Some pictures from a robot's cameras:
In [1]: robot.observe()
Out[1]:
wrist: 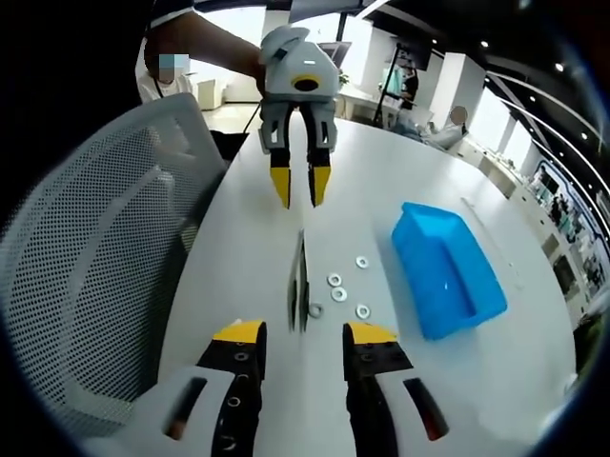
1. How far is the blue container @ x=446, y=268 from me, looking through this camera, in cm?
23.5
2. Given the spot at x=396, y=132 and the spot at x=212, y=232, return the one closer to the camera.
spot at x=212, y=232
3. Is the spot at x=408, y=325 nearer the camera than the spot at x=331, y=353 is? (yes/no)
No.
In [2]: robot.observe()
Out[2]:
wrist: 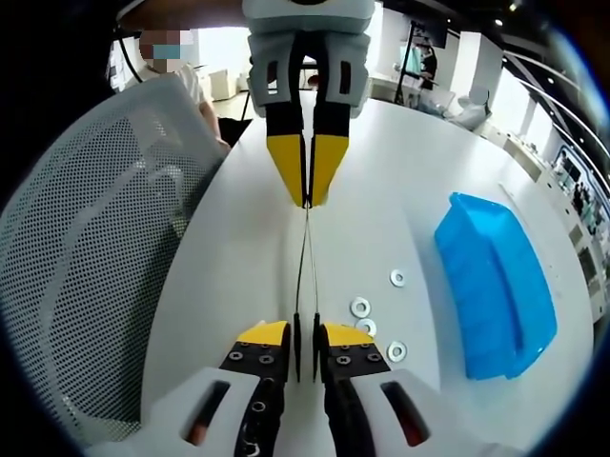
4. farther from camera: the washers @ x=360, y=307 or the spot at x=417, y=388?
washers @ x=360, y=307
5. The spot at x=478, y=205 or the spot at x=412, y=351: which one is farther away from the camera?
spot at x=478, y=205
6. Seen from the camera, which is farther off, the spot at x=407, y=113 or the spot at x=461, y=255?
spot at x=407, y=113
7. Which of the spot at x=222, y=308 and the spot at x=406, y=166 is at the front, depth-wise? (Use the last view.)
spot at x=222, y=308
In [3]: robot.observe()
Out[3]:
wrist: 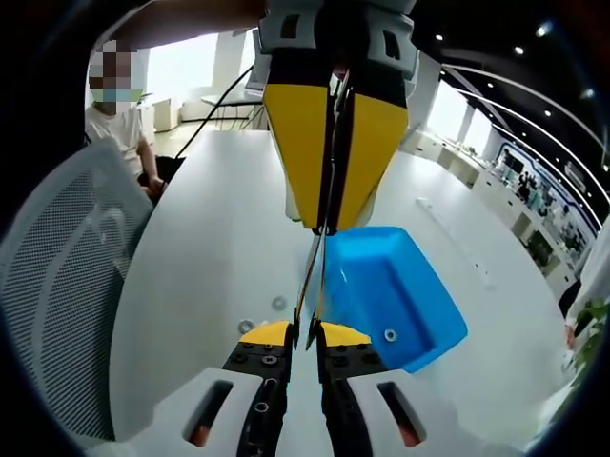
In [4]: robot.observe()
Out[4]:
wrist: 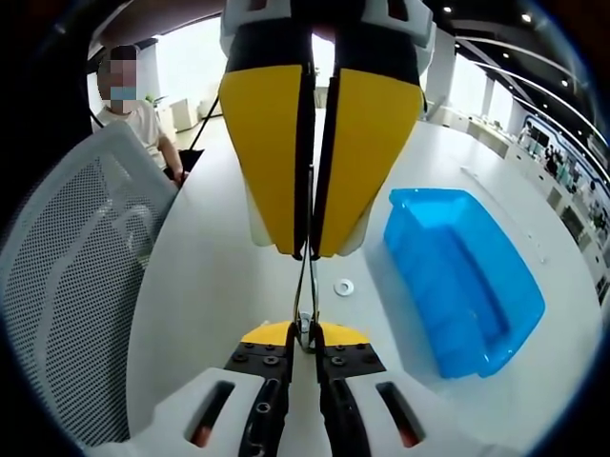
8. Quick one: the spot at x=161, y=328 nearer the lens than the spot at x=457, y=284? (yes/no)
No.
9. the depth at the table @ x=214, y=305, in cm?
14.1
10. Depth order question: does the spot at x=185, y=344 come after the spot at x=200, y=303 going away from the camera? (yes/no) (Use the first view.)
No.
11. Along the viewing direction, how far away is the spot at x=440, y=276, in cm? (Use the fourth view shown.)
11.2
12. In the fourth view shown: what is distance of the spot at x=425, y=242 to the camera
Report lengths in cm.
12.7
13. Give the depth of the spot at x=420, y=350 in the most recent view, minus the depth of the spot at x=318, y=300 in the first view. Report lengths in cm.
-6.8
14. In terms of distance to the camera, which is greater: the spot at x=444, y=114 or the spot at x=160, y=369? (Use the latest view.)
spot at x=444, y=114
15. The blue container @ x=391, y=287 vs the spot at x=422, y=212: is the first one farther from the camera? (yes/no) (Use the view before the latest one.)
No.
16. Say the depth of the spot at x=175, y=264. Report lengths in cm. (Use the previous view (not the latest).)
20.4
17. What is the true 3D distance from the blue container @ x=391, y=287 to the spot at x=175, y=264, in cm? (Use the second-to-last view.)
27.0
